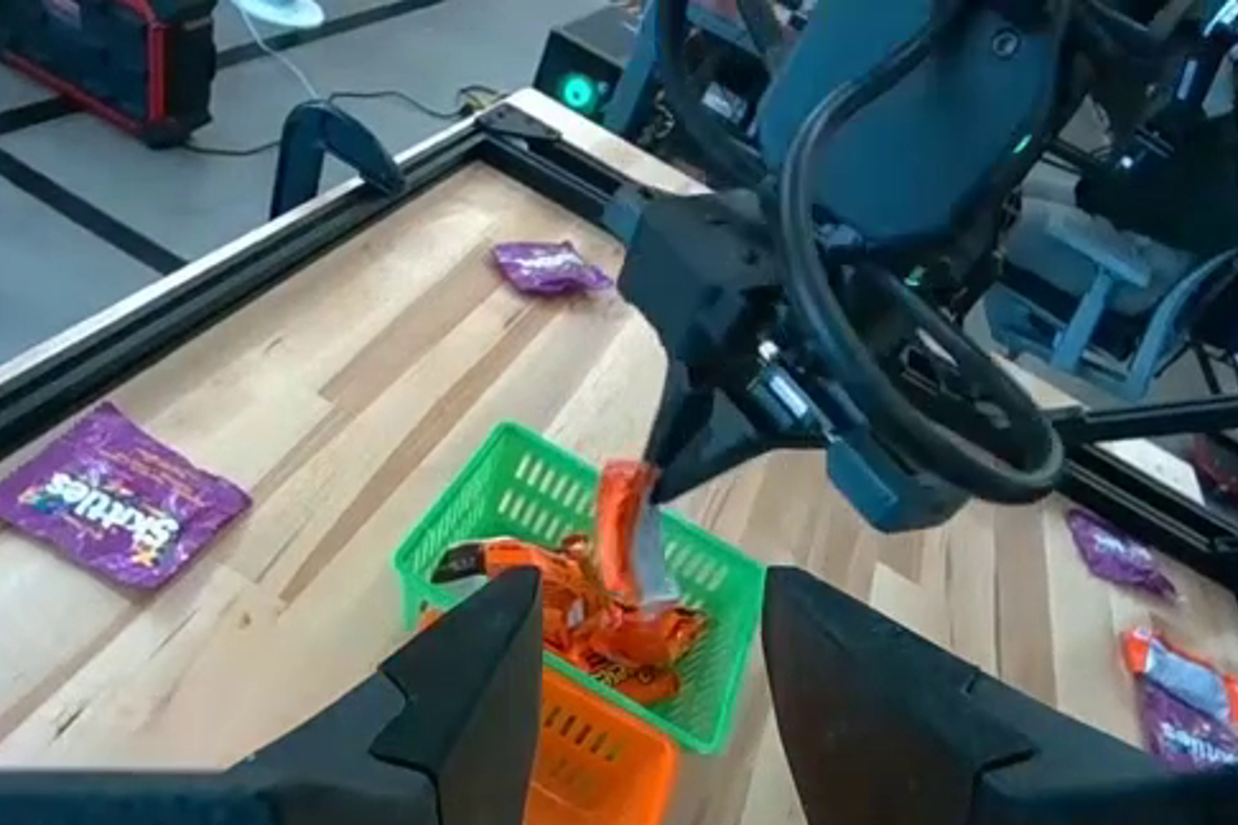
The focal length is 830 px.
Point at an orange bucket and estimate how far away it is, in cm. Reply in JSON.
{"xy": [602, 765], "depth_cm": 33.2}
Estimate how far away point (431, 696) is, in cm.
6.9
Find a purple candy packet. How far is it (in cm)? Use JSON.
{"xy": [1119, 558], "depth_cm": 63.3}
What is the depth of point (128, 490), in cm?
36.4
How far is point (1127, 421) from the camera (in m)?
0.633
